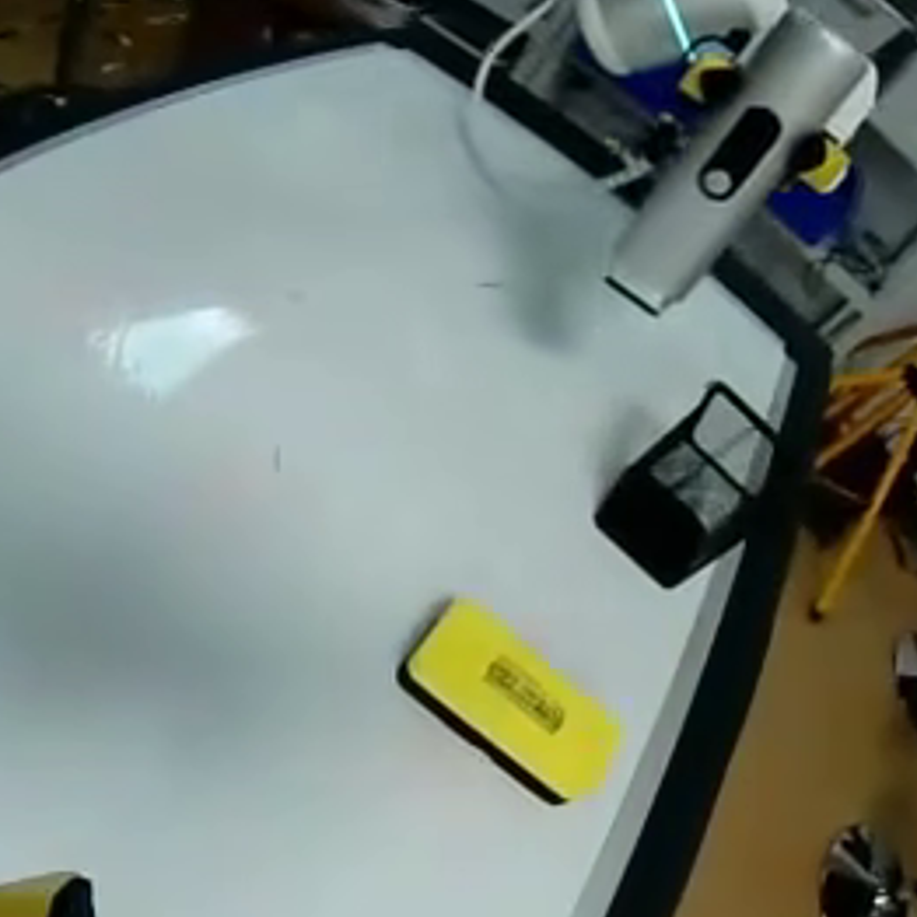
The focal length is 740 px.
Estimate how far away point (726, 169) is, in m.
0.312
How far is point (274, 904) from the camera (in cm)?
27.4
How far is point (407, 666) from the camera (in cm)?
35.7
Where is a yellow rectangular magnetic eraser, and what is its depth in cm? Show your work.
Position in the image: (474, 670)
Opposite edges: (429, 634), (604, 780)
Apparent size = √((604 − 429)² + (780 − 634)²) = 228 px
Physical size ≈ 11.2 cm
Distance = focal length × physical size ÷ apparent size = 740 × 11.2 ÷ 228 = 36.4 cm
